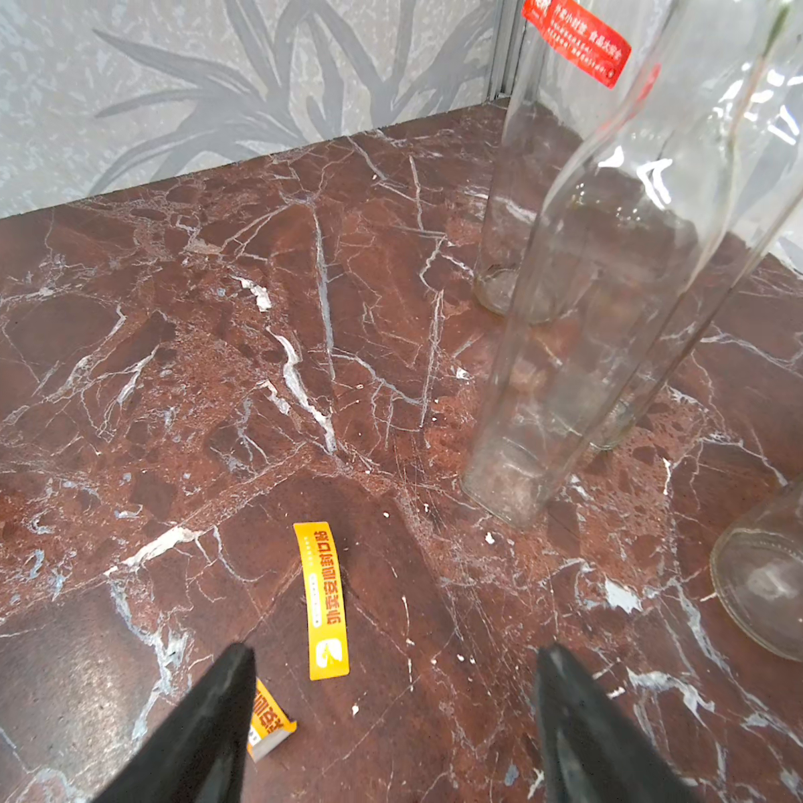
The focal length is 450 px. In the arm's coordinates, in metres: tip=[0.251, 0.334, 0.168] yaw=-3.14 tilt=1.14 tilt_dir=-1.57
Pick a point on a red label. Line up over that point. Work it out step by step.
Red label: pixel (575, 39)
Spot straight below the gripper: (387, 736)
Error right in the picture ~ 0.091 m
Error up in the picture ~ 0.268 m
Picture right, in the arm's axes = (cos(yaw), sin(yaw)) = (cos(-3.14), sin(-3.14)) = (-1.000, -0.002)
Picture up, in the arm's axes = (-sin(yaw), cos(yaw)) = (0.002, -1.000)
Move = error right * picture right + error up * picture up = 0.091 * (-1.000, -0.002) + 0.268 * (0.002, -1.000) = (-0.090, -0.268) m
Goal = tip + move = (0.251, 0.334) + (-0.090, -0.268) = (0.161, 0.066) m
Length of the move = sqrt((-0.090)**2 + (-0.268)**2) = 0.283 m
Lined up to begin with (within 0.02 m)? 0.283 >= 0.02, so no
